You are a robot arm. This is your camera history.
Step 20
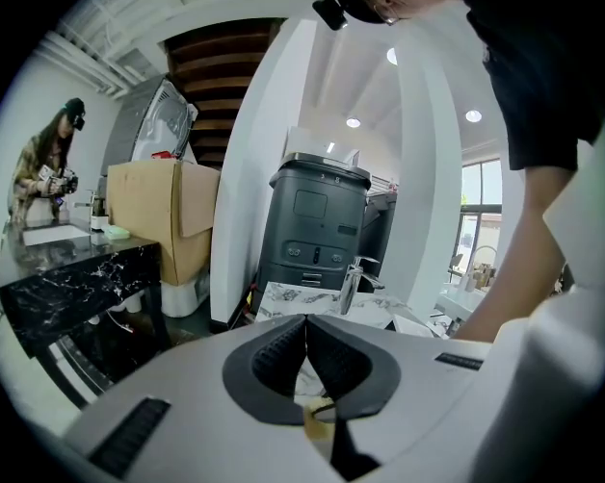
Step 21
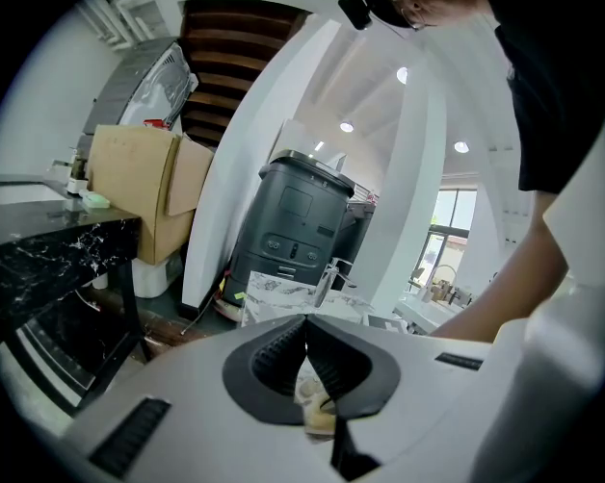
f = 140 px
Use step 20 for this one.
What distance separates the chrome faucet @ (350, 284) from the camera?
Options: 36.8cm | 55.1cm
36.8cm
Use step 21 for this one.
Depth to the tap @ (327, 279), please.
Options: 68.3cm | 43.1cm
43.1cm
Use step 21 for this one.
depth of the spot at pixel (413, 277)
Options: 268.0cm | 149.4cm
268.0cm
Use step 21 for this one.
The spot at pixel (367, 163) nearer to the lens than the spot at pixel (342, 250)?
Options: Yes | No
No
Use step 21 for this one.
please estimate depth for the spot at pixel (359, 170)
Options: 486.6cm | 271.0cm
486.6cm
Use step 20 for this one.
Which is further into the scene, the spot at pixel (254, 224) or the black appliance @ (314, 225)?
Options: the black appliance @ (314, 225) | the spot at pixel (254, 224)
the spot at pixel (254, 224)
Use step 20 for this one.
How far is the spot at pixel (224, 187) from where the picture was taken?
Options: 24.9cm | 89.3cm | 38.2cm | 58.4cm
58.4cm
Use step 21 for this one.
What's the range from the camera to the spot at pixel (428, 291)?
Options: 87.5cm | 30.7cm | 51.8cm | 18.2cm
87.5cm
